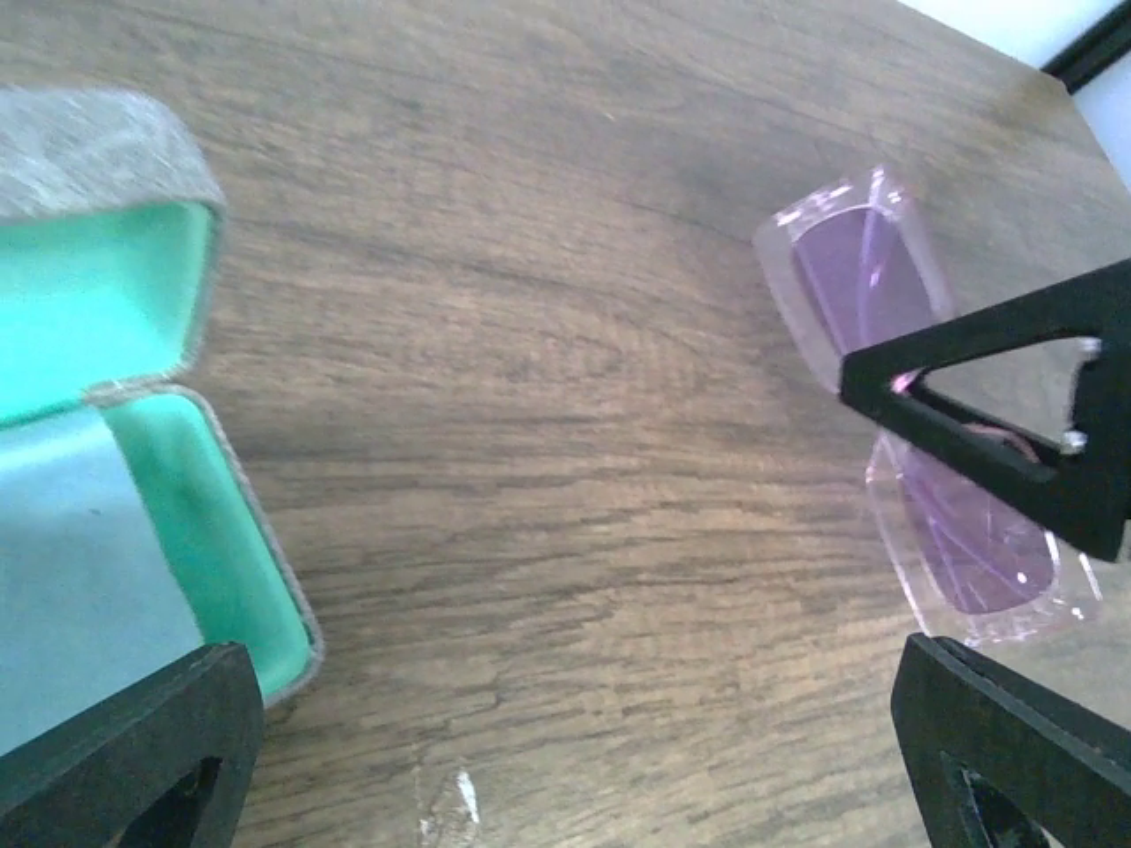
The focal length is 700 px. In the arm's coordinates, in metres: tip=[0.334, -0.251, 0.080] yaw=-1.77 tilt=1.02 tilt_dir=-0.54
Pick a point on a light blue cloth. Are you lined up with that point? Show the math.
Light blue cloth: at (71, 566)
Spot straight below the gripper: (424, 728)
Offset right in the image ≈ -0.070 m
Offset up in the image ≈ 0.023 m
Image right, in the arm's axes = (cos(yaw), sin(yaw)) = (cos(-1.77), sin(-1.77)) = (-0.198, -0.980)
Image up, in the arm's axes = (-sin(yaw), cos(yaw)) = (0.980, -0.198)
Move = offset right · image right + offset up · image up = -0.070 · (-0.198, -0.980) + 0.023 · (0.980, -0.198) = (0.036, 0.064) m
Goal = tip + move = (0.334, -0.251) + (0.036, 0.064) = (0.370, -0.187) m
Distance to move = √(0.036² + 0.064²) = 0.073 m
Lined up (within 0.02 m)? 0.073 ≥ 0.02, so no
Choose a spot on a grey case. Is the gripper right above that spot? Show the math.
Grey case: at (106, 159)
Spot straight below the gripper: (424, 728)
Offset right in the image ≈ -0.070 m
Offset up in the image ≈ 0.052 m
Image right, in the arm's axes = (cos(yaw), sin(yaw)) = (cos(-1.77), sin(-1.77)) = (-0.198, -0.980)
Image up, in the arm's axes = (-sin(yaw), cos(yaw)) = (0.980, -0.198)
Move = offset right · image right + offset up · image up = -0.070 · (-0.198, -0.980) + 0.052 · (0.980, -0.198) = (0.065, 0.058) m
Goal = tip + move = (0.334, -0.251) + (0.065, 0.058) = (0.399, -0.193) m
Distance to move = √(0.065² + 0.058²) = 0.087 m
Lined up (within 0.02 m)? 0.087 ≥ 0.02, so no
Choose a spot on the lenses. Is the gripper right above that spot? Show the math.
Lenses: at (884, 301)
Spot straight below the gripper: (424, 728)
Offset right in the image ≈ 0.114 m
Offset up in the image ≈ 0.119 m
Image right, in the arm's axes = (cos(yaw), sin(yaw)) = (cos(-1.77), sin(-1.77)) = (-0.198, -0.980)
Image up, in the arm's axes = (-sin(yaw), cos(yaw)) = (0.980, -0.198)
Move = offset right · image right + offset up · image up = 0.114 · (-0.198, -0.980) + 0.119 · (0.980, -0.198) = (0.094, -0.135) m
Goal = tip + move = (0.334, -0.251) + (0.094, -0.135) = (0.428, -0.386) m
Distance to move = √(0.094² + (-0.135)²) = 0.165 m
Lined up (within 0.02 m)? 0.165 ≥ 0.02, so no
